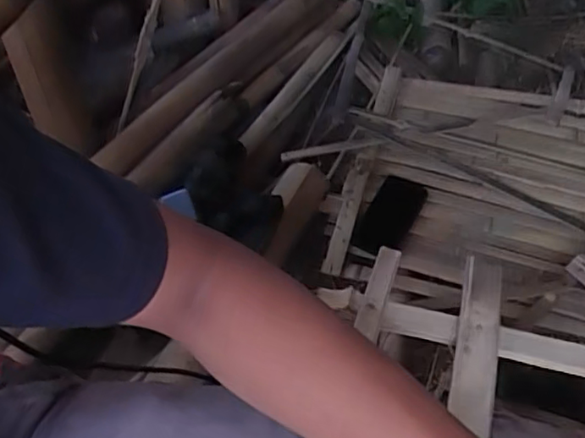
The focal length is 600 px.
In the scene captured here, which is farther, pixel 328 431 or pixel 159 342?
pixel 159 342

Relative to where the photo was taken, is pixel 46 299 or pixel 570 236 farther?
pixel 570 236

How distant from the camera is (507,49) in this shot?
1.450 meters

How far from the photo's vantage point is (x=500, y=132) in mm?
1118

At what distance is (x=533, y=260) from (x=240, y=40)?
2.283 feet

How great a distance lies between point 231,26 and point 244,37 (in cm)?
6.8

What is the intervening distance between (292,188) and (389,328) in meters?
0.628

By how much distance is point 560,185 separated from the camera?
3.514 ft

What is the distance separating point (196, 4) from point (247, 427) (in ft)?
3.431

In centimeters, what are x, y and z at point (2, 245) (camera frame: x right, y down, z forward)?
(-12.7, 1.2, 26.4)

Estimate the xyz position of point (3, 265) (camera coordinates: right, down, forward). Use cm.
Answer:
(-12.8, 2.1, 26.9)

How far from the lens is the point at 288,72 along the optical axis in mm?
1208

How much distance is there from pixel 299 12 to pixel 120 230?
42.96 inches

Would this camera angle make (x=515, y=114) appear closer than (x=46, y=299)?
No

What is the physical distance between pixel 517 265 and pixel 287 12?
0.713 m

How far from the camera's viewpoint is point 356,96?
1.288m

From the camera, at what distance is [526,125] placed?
1120 mm

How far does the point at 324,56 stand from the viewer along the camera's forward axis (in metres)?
1.240

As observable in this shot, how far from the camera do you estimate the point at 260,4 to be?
1340mm

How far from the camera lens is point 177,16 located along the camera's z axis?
1202mm

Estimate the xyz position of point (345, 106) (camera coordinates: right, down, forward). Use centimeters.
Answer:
(10.1, -21.3, 114.1)

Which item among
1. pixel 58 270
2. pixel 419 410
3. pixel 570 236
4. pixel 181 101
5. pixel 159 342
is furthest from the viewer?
pixel 181 101

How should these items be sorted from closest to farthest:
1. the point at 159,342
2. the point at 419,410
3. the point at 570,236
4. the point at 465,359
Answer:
the point at 419,410, the point at 465,359, the point at 159,342, the point at 570,236
